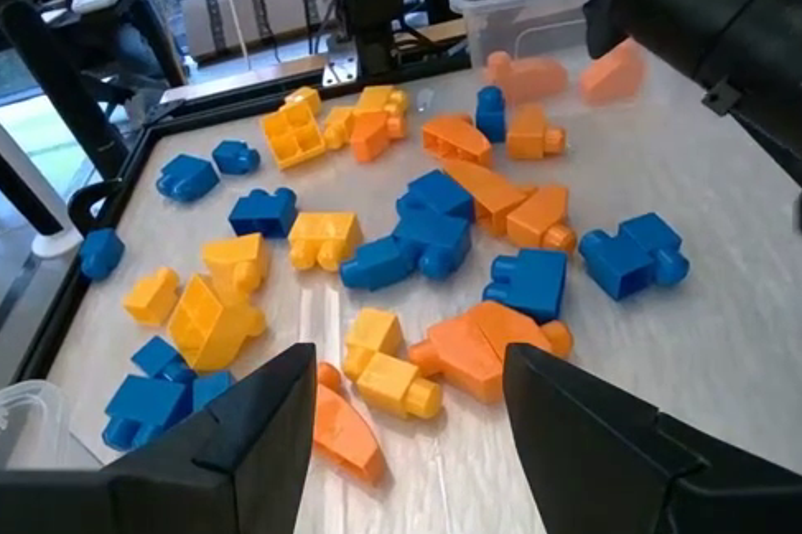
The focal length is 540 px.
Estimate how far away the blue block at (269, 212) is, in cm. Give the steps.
Actual span ≈ 7.3 cm
Edge pixels: (229, 216), (296, 211)
Apparent span = √((296 - 229)² + (216 - 211)²) = 67 px
Depth = focal length × actual span / apparent span = 540 × 7.3 / 67 = 58.8 cm
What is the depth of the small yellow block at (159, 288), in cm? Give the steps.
Actual span ≈ 6.1 cm
Edge pixels: (137, 319), (173, 271)
Apparent span = √((173 - 137)² + (319 - 271)²) = 60 px
Depth = focal length × actual span / apparent span = 540 × 6.1 / 60 = 54.9 cm
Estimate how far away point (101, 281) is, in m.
0.613
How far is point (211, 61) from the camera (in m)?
3.406
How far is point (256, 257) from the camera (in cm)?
52.8
